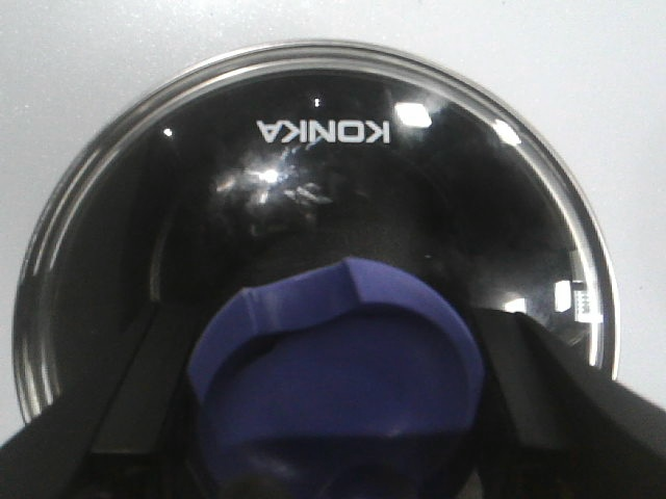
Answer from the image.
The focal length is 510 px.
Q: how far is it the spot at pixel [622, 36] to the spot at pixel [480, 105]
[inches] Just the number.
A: 5.7
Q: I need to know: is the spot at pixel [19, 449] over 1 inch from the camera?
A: yes
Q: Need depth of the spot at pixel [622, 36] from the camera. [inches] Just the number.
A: 9.5
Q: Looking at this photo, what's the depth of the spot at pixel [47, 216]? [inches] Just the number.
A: 5.6
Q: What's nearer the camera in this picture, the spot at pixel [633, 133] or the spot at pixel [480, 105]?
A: spot at pixel [480, 105]
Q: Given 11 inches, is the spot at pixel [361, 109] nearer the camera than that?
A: yes
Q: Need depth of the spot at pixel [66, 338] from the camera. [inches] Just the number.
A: 5.7
